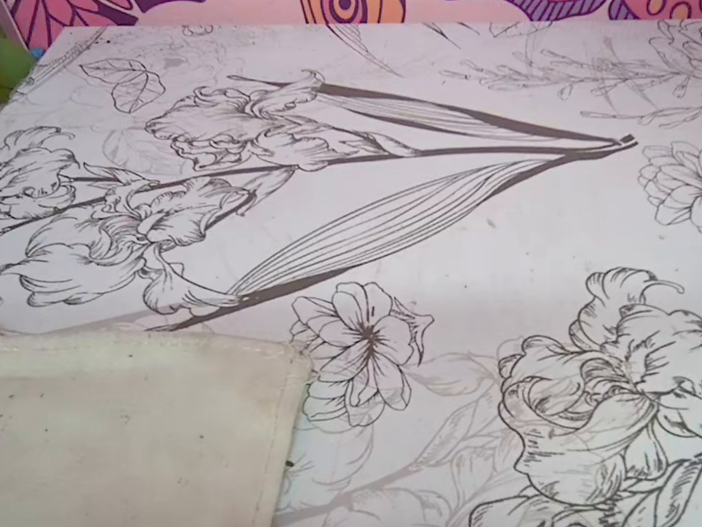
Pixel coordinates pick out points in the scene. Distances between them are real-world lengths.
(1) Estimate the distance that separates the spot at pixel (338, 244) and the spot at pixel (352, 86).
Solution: 0.13 metres
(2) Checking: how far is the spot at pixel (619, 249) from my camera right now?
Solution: 0.24 metres
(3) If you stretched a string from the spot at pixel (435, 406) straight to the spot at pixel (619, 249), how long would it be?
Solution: 0.11 metres
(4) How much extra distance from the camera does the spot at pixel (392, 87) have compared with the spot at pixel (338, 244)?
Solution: 0.09 metres
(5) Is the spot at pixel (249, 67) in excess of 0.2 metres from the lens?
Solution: yes
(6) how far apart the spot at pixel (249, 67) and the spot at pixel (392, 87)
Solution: 0.09 metres
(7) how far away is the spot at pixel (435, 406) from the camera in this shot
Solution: 0.20 metres
